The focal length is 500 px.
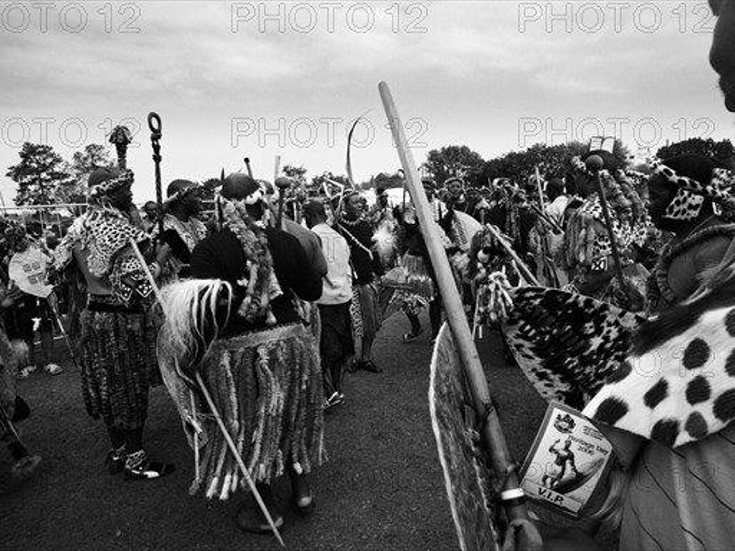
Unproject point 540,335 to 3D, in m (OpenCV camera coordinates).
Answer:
(0.50, 0.17, 1.44)

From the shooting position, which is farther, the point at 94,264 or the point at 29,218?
the point at 29,218

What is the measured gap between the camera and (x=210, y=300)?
9.02 ft

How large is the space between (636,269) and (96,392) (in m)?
4.38

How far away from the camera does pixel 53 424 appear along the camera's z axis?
5.10m

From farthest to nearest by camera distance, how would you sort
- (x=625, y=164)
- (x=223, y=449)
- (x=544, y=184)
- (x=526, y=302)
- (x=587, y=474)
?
1. (x=544, y=184)
2. (x=625, y=164)
3. (x=223, y=449)
4. (x=526, y=302)
5. (x=587, y=474)

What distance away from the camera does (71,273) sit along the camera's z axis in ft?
13.1

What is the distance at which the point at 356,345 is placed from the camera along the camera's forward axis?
6830mm

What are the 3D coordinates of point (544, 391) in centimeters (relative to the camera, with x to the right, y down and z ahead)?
(54, 35, 151)

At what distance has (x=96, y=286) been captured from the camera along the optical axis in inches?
147

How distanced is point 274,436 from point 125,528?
126 cm

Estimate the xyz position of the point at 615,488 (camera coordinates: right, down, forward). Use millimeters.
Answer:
(511, 440, 1026)

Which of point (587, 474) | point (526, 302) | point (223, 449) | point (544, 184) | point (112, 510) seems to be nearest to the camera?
point (587, 474)

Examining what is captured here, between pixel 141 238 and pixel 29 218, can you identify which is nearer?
pixel 141 238

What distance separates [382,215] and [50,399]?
5.00 meters

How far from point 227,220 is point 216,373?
0.95 m

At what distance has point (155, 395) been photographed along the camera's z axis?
5600mm

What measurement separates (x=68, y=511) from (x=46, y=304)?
453 cm

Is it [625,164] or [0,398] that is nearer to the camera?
[0,398]

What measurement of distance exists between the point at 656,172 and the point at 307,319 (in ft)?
10.3

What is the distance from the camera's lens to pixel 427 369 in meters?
6.10

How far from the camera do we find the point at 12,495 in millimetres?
3820

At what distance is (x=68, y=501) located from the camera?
3.67 m
